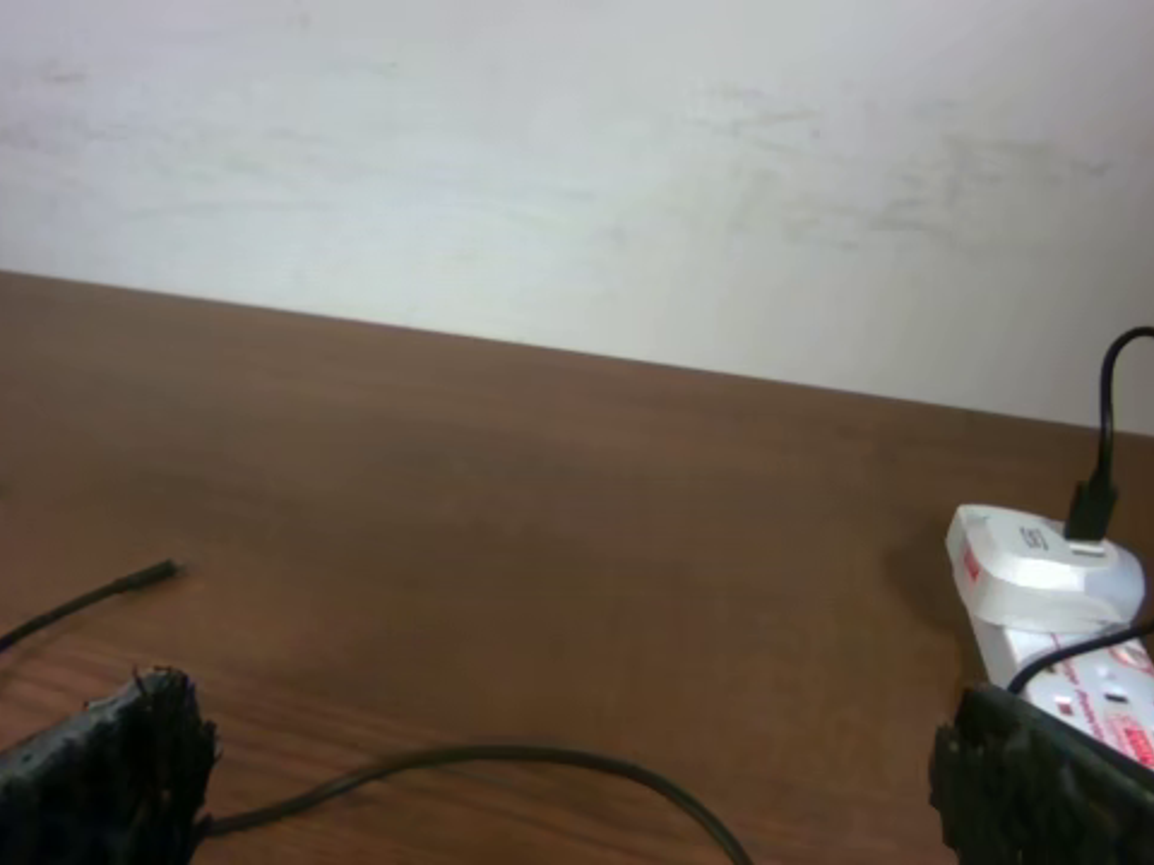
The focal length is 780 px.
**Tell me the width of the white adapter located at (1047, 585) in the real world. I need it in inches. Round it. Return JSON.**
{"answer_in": 2}

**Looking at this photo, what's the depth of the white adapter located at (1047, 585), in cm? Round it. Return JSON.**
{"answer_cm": 33}

